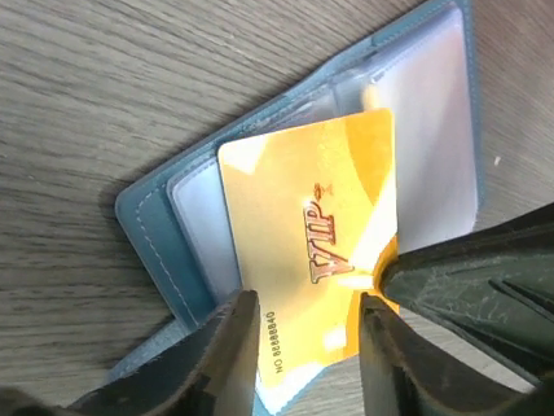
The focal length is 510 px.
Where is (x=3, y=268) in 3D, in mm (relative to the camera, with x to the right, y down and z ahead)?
(-59, 13, 113)

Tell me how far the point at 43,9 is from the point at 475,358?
286 millimetres

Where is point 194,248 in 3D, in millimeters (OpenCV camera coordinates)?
(-22, 11, 139)

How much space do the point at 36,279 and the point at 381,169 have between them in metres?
0.10

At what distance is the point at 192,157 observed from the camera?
13.6cm

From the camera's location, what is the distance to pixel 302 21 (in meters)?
0.15

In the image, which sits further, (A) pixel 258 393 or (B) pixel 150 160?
(A) pixel 258 393

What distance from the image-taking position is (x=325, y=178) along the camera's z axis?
153mm

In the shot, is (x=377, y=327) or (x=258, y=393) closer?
(x=377, y=327)

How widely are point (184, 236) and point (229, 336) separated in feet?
0.12

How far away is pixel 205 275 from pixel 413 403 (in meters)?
0.09

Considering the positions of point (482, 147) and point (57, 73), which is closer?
point (57, 73)

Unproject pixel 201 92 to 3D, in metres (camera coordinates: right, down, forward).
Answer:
(-0.019, -0.030, 0.136)

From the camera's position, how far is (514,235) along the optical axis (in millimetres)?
158

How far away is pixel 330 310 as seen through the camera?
0.551 feet

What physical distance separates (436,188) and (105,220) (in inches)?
5.11

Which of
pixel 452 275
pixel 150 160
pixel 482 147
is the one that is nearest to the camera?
pixel 150 160

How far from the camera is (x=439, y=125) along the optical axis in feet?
0.63

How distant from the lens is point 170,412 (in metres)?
0.06

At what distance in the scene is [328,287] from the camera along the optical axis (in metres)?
0.16

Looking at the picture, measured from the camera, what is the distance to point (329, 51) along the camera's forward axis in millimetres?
162

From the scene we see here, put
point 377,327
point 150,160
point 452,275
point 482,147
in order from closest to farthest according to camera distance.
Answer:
point 377,327
point 150,160
point 452,275
point 482,147

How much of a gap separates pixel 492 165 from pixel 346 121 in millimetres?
135
